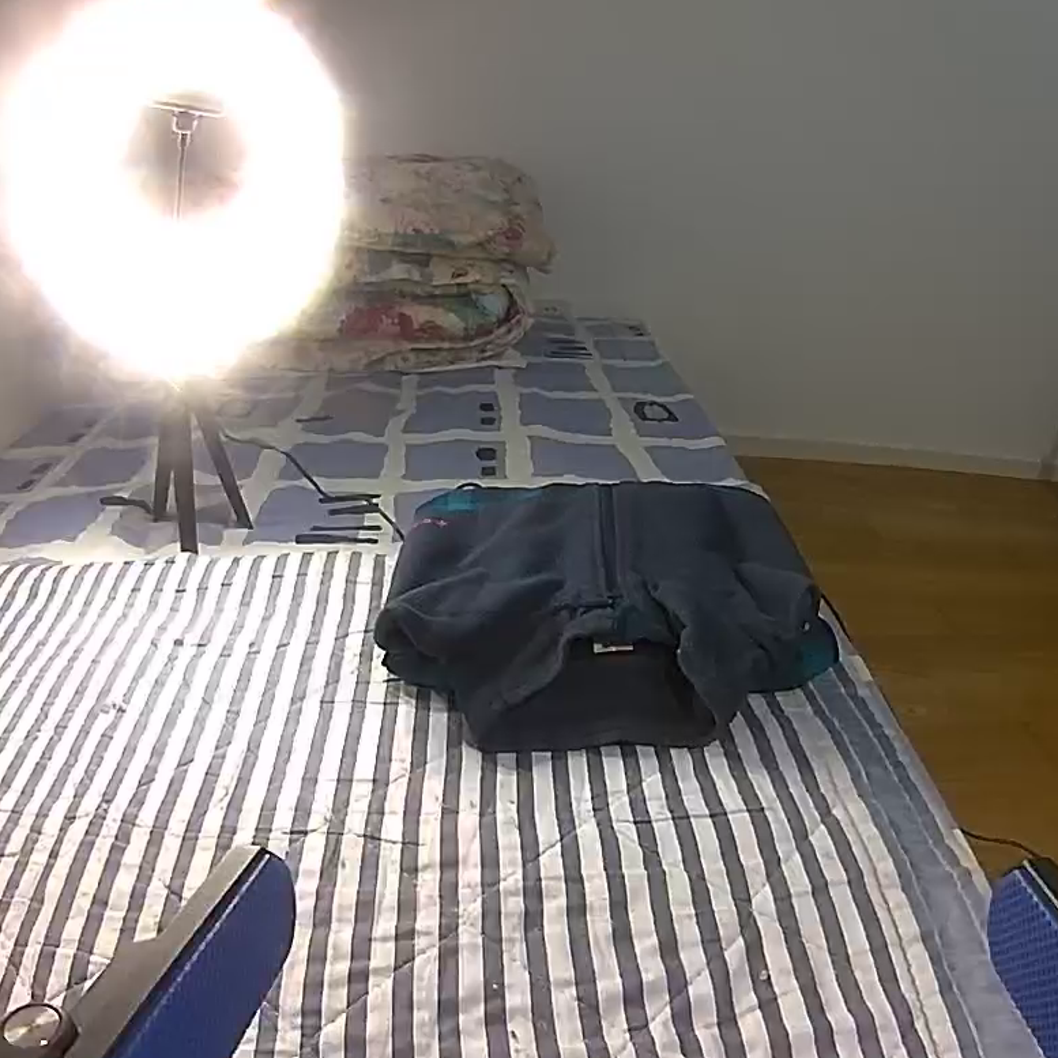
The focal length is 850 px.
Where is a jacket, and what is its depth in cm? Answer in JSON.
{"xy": [602, 616], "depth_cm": 54.2}
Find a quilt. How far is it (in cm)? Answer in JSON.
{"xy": [561, 1024], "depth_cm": 36.0}
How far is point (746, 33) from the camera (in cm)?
159.6
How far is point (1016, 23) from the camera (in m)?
1.646
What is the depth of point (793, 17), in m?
1.589
